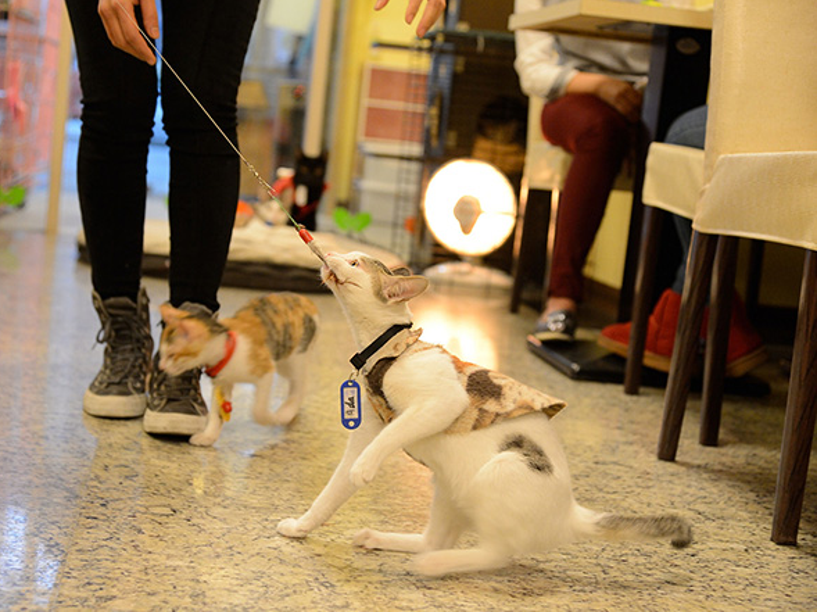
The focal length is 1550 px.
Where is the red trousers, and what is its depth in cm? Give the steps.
Position in the image: (583, 179)
Edges: (569, 297), (592, 96)
Span in the image = √((592 − 569)² + (297 − 96)²) = 202 px
True span ≈ 41.0 cm
Distance from the camera = focal length × true span ÷ span in the image = 1550 × 41.0 ÷ 202 = 314.6 cm
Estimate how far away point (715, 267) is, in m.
2.379
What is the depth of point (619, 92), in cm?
309.3
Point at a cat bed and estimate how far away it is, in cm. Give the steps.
Position in the image: (257, 254)
Edges: (79, 249), (404, 262)
Span in the image = √((404 − 79)² + (262 − 249)²) = 325 px
True span ≈ 77.5 cm
Distance from the camera = focal length × true span ÷ span in the image = 1550 × 77.5 ÷ 325 = 369.6 cm
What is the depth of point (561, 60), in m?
3.260
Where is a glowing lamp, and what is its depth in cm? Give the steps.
Position in the image: (469, 218)
Edges: (468, 158), (472, 283)
Span in the image = √((472 − 468)² + (283 − 158)²) = 125 px
True span ≈ 28.8 cm
Distance from the camera = focal length × true span ÷ span in the image = 1550 × 28.8 ÷ 125 = 357.1 cm
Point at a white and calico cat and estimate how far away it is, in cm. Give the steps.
Position in the image: (455, 442)
Edges: (322, 267), (558, 544)
Span in the image = √((558 − 322)² + (544 − 267)²) = 364 px
True span ≈ 45.4 cm
Distance from the camera = focal length × true span ÷ span in the image = 1550 × 45.4 ÷ 364 = 193.3 cm
